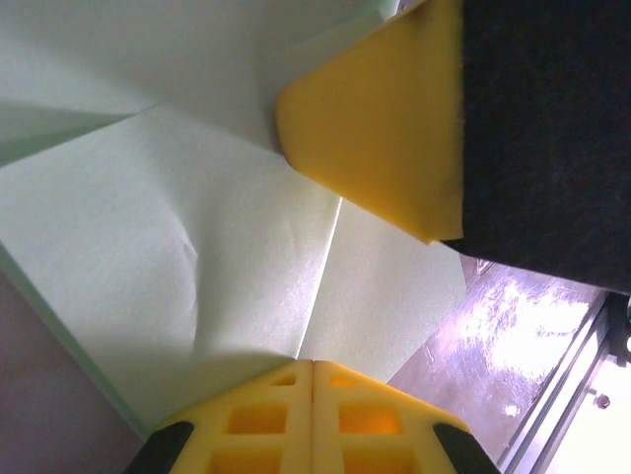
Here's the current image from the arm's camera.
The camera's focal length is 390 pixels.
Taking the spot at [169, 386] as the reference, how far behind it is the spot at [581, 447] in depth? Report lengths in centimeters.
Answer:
Approx. 18.8 cm
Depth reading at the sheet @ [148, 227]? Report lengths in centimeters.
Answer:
Approx. 6.5 cm
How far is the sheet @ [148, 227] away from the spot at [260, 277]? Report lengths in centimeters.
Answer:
Approx. 2.5 cm
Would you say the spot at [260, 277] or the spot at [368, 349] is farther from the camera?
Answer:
The spot at [368, 349]
